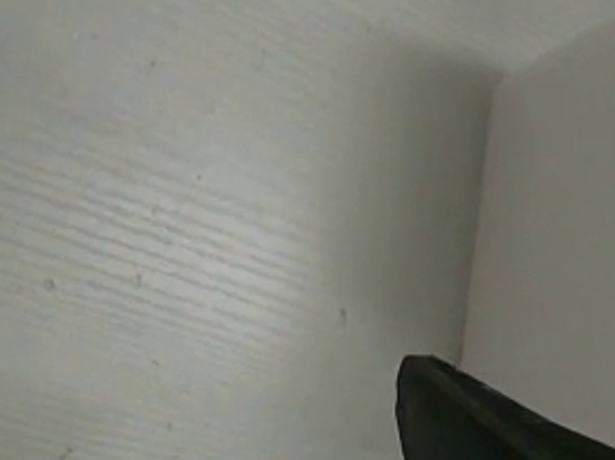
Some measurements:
Prompt: How far away from the viewer does the spot at x=239, y=200 sit?
(1) 118.0 cm
(2) 25.4 cm
(3) 54.7 cm
Response: (2)

Prompt: Q: distance between the spot at x=93, y=171 and the spot at x=353, y=407?
(1) 10.4 cm
(2) 17.8 cm
(3) 51.5 cm
(4) 30.2 cm
Response: (1)

Prompt: From the camera's viewpoint, is the spot at x=463, y=61 closer in than the spot at x=93, y=171?
(1) Yes
(2) No
Response: (2)

Prompt: distance from the spot at x=239, y=200 to the spot at x=463, y=61?
(1) 5.9 cm
(2) 9.3 cm
Response: (2)

Prompt: Is the separation between the spot at x=360, y=373 and the camera under 60 cm?
(1) No
(2) Yes
Response: (2)

